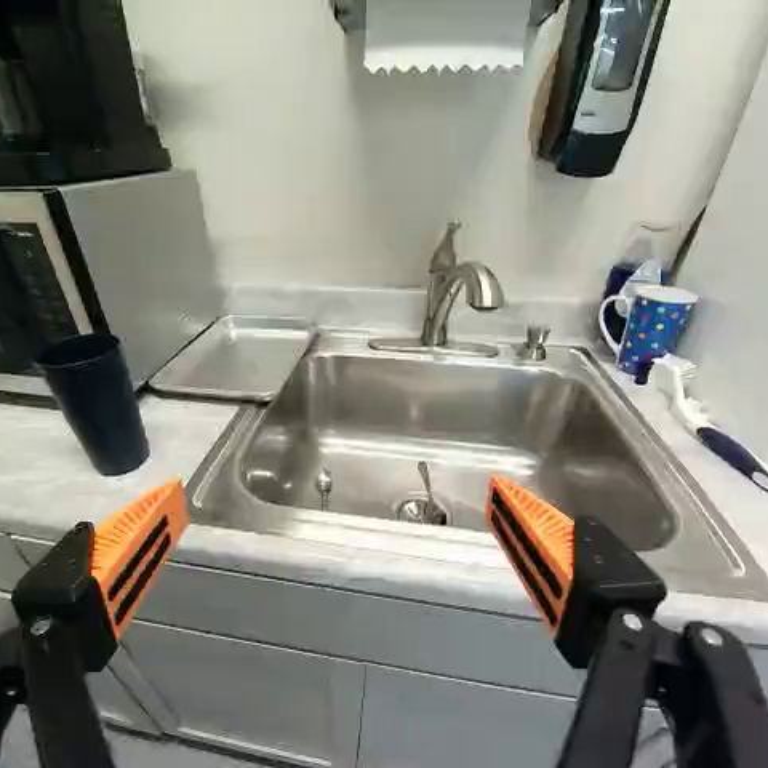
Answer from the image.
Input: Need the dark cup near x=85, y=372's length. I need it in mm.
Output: about 178 mm
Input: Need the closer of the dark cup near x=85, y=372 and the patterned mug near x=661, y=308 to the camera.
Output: the dark cup
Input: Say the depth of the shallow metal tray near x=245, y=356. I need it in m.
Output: about 0.773 m
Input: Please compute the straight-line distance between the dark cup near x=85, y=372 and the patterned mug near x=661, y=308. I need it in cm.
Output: about 83.3 cm
